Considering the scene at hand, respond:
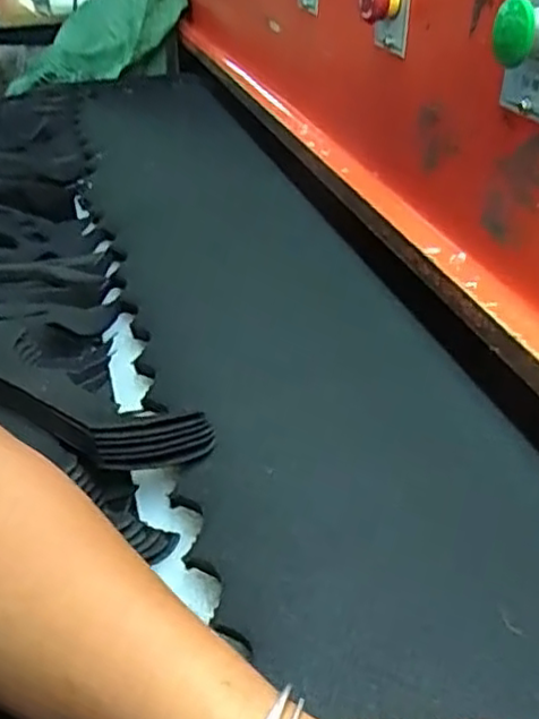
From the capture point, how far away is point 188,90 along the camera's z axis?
117.9 centimetres

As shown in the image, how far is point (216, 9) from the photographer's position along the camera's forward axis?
114.8 cm

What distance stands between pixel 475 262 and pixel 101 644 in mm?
397

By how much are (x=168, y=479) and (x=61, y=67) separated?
3.036 ft

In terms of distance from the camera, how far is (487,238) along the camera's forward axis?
563 millimetres

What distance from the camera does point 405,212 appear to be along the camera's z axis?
63.9cm

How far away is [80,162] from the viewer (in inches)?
37.53

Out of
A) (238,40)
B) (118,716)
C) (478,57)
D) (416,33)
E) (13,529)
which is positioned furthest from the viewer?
(238,40)

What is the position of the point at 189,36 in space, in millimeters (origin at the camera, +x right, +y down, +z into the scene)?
(-126, -510, 1191)

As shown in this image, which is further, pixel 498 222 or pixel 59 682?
pixel 498 222

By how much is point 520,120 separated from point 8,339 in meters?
0.409

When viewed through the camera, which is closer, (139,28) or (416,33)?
(416,33)

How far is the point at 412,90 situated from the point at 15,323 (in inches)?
15.56

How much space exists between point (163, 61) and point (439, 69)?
0.742 m

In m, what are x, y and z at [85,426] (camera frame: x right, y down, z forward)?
(-0.123, 0.045, 0.499)

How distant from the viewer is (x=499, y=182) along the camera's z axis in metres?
0.523

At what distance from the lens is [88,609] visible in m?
0.308

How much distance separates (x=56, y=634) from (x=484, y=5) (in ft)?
1.528

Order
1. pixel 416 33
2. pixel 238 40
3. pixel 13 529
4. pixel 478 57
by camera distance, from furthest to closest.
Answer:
pixel 238 40, pixel 416 33, pixel 478 57, pixel 13 529

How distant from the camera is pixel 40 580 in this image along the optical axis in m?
0.312

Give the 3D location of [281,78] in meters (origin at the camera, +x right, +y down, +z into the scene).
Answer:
(0.016, -0.375, 1.002)

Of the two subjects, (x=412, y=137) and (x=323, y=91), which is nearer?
(x=412, y=137)

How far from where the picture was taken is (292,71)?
97.0 cm
